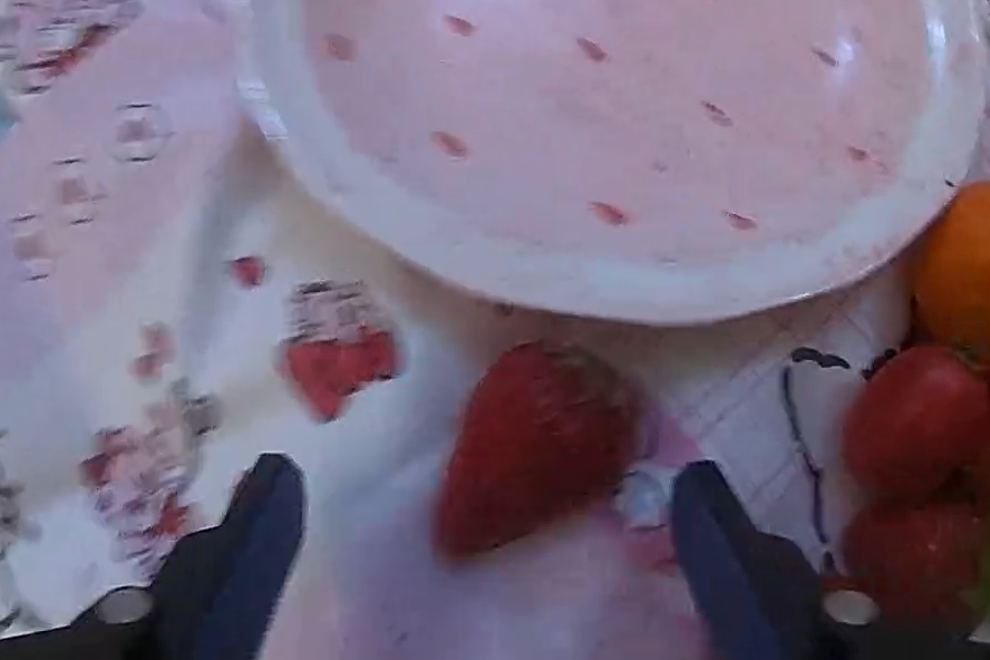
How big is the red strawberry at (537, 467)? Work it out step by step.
Real size ≈ 3.8 cm
Edges: (513, 539), (577, 348)
Apparent size = √((577 - 513)² + (539 - 348)²) = 201 px
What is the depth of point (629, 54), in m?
0.173
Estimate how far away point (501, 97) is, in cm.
17.0
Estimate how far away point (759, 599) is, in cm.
7.7
